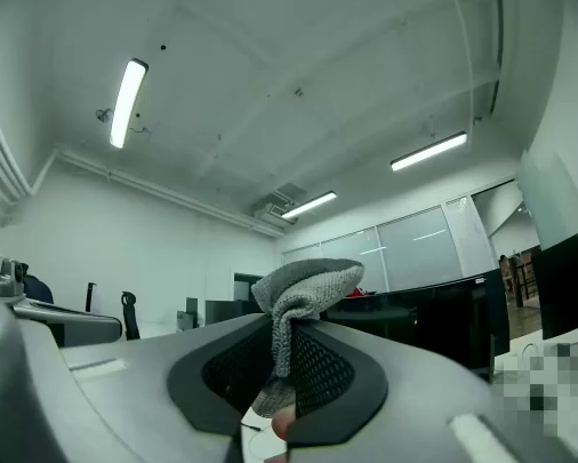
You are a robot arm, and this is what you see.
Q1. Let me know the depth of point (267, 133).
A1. 2.49 meters

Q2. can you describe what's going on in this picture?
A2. a gripper with dark jaws is holding up a piece of grey knitted fabric in an office-like room. there are black screens behind it, frosted glass panels along one wall, and long lights on the ceiling. part of the lower right corner is pixelated.

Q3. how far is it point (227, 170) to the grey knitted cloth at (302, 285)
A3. 3.52 meters

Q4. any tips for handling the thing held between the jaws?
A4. grip it gently, don't yank or stretch it

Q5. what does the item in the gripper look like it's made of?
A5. soft knitted fabric

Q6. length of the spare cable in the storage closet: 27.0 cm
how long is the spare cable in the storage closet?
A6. the spare cable is 27.0 cm long.

